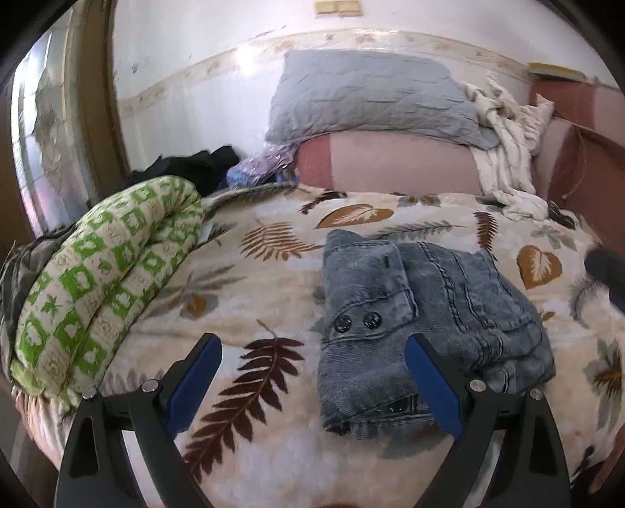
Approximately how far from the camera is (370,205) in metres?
0.530

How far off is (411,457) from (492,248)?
0.377m

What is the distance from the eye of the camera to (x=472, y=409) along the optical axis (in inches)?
2.20

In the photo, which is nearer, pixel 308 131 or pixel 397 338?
pixel 397 338

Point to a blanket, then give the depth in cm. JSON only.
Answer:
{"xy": [274, 281], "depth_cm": 32.6}

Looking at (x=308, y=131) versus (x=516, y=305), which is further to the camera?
(x=308, y=131)

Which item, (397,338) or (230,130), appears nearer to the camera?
(397,338)

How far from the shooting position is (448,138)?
19.68 inches

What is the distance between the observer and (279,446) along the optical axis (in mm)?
147

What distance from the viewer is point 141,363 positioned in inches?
8.17

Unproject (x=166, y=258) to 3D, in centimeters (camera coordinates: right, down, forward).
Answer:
(-24.3, -1.8, 35.1)

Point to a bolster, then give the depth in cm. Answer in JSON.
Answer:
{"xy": [371, 94], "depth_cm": 47.7}

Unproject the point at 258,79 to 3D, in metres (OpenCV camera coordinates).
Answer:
(-0.196, -0.700, 0.667)

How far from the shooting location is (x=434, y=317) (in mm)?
157

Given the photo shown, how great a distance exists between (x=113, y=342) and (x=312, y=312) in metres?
0.259

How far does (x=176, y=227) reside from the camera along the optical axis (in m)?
0.400

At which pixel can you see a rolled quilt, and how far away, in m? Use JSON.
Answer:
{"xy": [106, 274], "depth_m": 0.217}

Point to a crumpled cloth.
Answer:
(508,156)

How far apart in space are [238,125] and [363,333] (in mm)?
910

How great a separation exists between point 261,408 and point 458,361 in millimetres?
157

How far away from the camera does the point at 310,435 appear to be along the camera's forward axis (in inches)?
6.10
